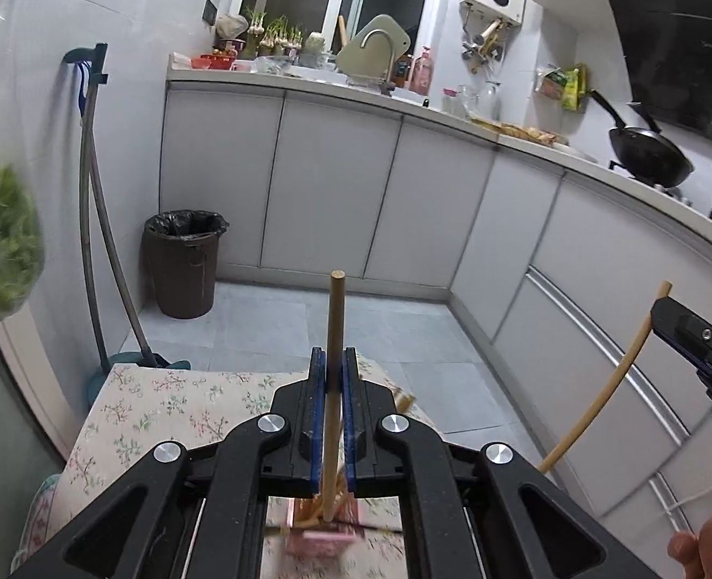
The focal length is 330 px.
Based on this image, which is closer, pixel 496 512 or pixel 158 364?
pixel 496 512

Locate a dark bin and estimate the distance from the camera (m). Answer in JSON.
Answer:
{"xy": [185, 264], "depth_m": 0.890}

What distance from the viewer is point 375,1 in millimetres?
1285

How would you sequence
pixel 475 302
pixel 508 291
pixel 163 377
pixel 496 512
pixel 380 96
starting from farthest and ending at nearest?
pixel 475 302, pixel 508 291, pixel 380 96, pixel 163 377, pixel 496 512

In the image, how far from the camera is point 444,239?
1.303 meters

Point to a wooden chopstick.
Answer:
(334, 335)

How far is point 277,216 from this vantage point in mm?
1128

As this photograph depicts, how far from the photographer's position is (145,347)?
596mm

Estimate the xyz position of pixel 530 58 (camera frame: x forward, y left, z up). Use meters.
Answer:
(1.184, -0.887, 1.121)

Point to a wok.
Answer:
[650, 156]

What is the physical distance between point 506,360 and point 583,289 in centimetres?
38.1

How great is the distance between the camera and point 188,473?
0.213 feet

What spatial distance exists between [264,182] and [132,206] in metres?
0.447

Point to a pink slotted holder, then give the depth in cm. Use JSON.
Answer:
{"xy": [320, 532], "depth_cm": 25.9}

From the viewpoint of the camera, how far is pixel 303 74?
1306 mm

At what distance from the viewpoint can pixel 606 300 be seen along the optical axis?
665 mm

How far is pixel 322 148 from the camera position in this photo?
103.3 centimetres

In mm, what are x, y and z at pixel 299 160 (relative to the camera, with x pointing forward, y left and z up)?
(1039, 184, 426)

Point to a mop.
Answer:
(104,248)

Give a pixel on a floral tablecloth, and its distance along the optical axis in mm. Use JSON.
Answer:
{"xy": [158, 410], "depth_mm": 412}

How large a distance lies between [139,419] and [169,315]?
2.206 ft

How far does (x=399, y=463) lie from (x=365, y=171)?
44.26 inches

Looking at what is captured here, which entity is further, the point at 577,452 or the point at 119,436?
the point at 577,452
